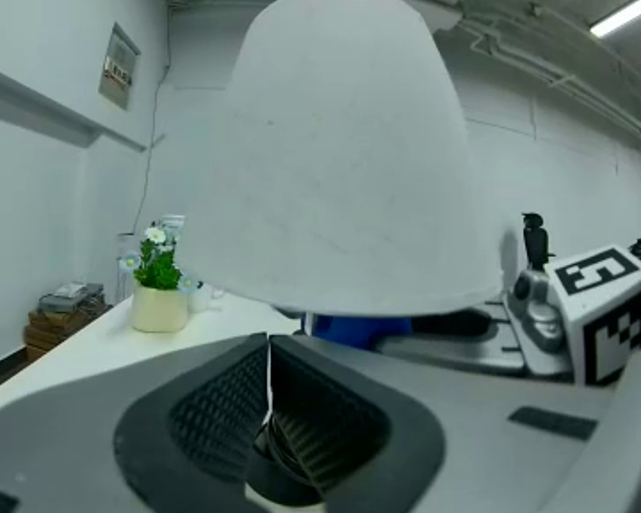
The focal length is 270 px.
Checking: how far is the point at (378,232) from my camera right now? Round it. 4 in
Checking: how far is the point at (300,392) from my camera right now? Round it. 4 in
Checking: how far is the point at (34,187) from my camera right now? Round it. 37 in
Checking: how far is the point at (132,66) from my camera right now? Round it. 57 in
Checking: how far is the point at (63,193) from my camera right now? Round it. 47 in
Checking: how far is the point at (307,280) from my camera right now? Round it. 4 in
